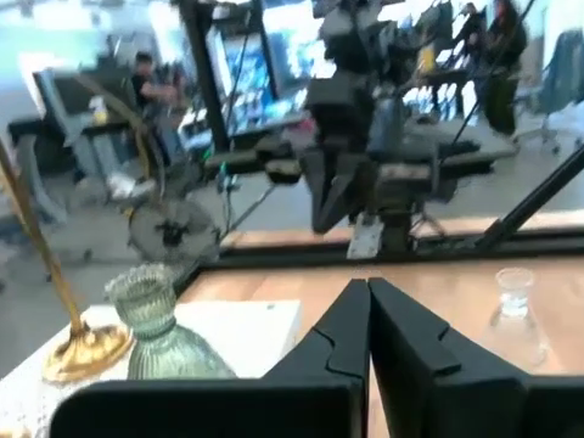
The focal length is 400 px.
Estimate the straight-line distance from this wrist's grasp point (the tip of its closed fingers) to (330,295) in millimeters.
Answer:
499

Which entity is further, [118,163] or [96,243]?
[118,163]

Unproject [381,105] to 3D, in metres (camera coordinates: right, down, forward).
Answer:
(0.090, -0.114, 0.388)

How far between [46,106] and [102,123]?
0.622m

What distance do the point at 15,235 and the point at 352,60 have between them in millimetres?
3278

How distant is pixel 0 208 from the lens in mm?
3148

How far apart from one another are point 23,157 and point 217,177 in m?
2.773

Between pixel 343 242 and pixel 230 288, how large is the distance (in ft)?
0.712

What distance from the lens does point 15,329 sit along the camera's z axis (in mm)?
2448

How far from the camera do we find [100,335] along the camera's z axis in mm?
327

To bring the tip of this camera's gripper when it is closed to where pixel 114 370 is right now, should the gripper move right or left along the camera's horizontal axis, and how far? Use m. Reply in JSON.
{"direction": "left", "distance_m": 0.151}

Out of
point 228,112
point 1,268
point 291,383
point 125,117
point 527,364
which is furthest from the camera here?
point 125,117

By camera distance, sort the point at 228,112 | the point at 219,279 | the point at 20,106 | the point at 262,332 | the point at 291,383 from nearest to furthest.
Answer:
the point at 291,383 → the point at 262,332 → the point at 219,279 → the point at 228,112 → the point at 20,106

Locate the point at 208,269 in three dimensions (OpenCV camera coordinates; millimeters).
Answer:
(-151, 93, 738)

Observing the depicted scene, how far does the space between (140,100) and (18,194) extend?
4.701 m

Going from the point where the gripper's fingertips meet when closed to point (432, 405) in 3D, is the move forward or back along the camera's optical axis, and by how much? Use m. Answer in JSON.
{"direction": "back", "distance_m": 0.052}

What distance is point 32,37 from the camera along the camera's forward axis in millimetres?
4632

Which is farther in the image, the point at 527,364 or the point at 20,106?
the point at 20,106

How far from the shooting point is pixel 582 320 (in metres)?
0.434

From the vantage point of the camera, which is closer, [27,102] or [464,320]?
[464,320]

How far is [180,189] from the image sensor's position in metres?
4.655

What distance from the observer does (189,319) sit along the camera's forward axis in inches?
13.73

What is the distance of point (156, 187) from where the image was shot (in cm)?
452.3

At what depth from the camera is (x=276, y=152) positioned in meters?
0.414

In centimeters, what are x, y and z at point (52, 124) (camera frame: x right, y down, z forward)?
(-249.8, -99.0, 435.1)

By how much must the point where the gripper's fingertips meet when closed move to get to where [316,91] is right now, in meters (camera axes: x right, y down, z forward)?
(0.003, -0.134, 0.245)

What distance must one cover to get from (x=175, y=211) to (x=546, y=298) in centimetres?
233.1
